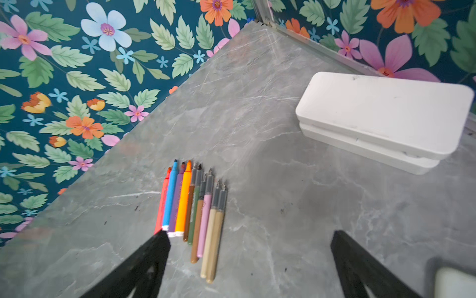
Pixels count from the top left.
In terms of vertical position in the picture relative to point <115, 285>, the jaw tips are further up.
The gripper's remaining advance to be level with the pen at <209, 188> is 15.4 centimeters.
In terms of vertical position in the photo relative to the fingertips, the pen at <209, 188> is further up.
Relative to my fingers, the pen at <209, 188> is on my left.
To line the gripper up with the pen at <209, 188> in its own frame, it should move 6.3 centimeters to the left and 9.9 centimeters down.
